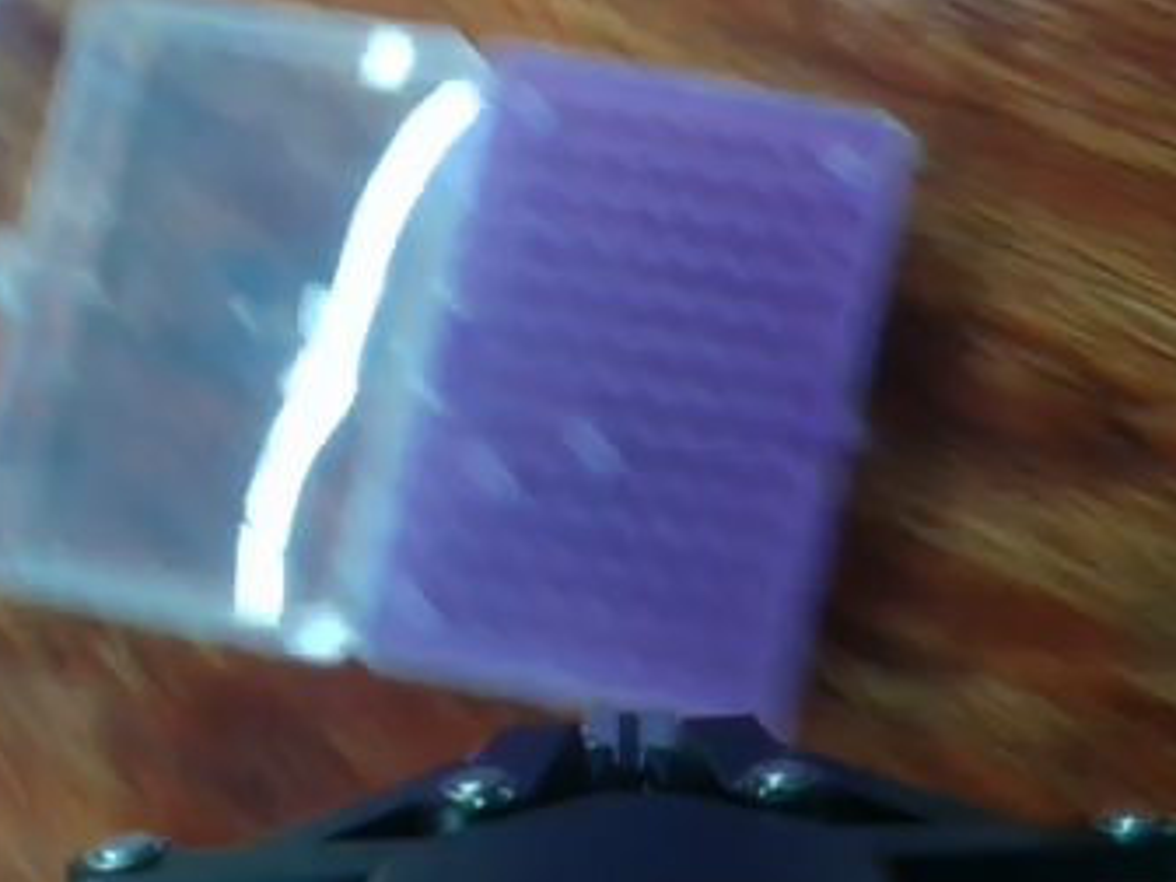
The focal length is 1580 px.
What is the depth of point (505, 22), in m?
0.349
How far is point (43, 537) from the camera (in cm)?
33.7
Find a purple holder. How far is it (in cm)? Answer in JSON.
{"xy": [614, 505], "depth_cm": 29.4}
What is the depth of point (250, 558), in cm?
33.7
